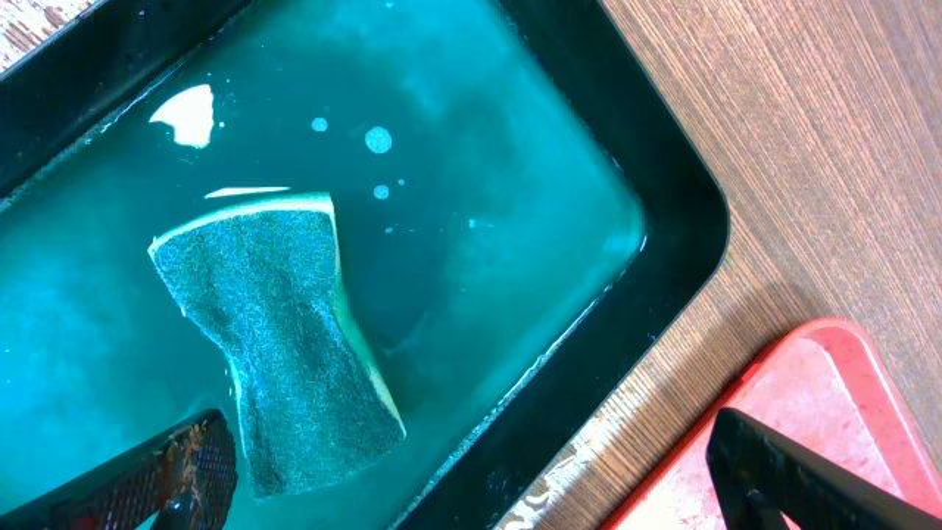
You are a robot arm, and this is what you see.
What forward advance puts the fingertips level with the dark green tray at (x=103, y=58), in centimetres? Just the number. 7.1
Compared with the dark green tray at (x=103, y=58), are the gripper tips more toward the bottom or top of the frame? Bottom
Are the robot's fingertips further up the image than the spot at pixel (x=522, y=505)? Yes
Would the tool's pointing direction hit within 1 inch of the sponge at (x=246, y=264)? No
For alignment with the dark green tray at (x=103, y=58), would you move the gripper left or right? left
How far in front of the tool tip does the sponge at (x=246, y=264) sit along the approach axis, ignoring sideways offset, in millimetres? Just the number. 55
